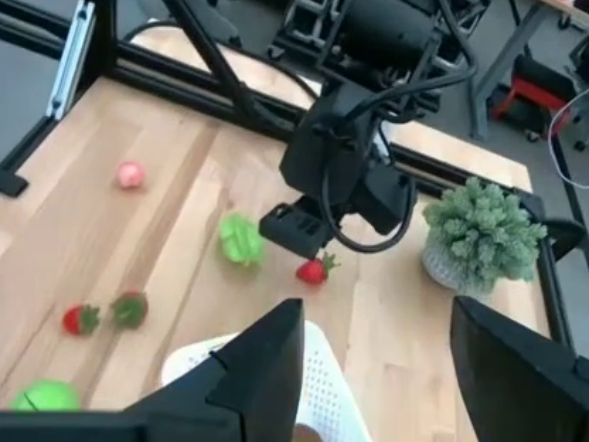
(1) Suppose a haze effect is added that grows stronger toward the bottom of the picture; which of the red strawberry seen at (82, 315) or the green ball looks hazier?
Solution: the green ball
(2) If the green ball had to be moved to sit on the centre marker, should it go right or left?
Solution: right
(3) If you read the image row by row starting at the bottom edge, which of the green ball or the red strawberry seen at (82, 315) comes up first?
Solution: the green ball
